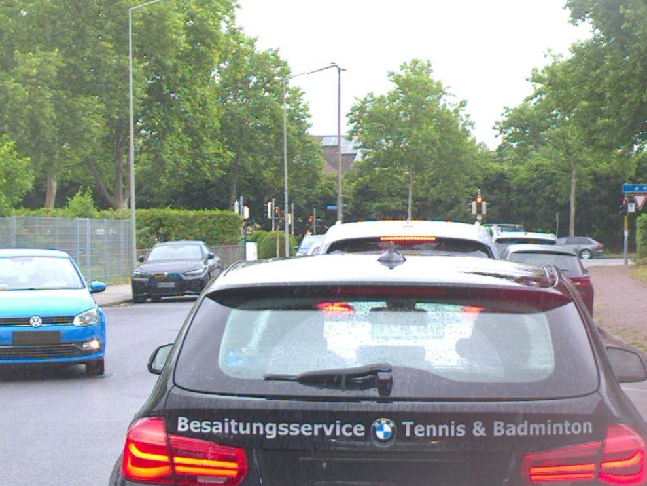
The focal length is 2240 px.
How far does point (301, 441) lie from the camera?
20.4 feet

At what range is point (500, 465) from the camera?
6.24 metres

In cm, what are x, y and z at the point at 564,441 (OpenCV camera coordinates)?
(69, 56, 635)

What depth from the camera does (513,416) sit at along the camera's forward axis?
20.6ft

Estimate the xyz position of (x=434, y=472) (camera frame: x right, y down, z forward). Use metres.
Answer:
(0.31, 0.63, 6.20)

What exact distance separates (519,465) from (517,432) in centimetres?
11

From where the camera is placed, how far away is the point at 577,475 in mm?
6200

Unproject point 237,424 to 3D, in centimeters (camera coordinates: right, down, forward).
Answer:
(-24, 50, 624)

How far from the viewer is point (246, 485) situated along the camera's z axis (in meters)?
6.28

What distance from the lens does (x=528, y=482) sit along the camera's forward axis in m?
6.16

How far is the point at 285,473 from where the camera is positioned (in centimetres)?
622

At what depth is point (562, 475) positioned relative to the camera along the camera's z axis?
6.25 m

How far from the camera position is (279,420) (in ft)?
20.5
